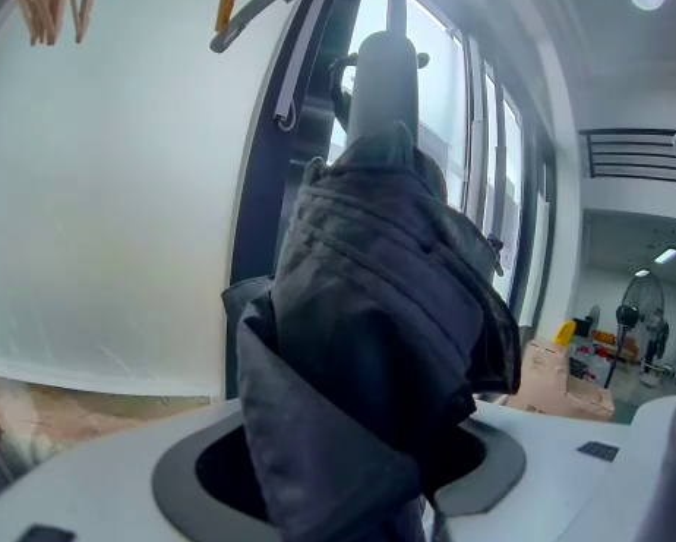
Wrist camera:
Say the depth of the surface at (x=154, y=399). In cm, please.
About 36 cm
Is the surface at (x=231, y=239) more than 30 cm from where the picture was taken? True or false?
True
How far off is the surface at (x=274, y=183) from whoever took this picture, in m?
About 0.37 m
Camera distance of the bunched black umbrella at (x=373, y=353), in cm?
About 7 cm
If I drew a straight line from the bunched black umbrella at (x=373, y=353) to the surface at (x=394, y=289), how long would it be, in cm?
About 2 cm
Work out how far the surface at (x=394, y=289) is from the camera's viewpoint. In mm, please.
About 70 mm
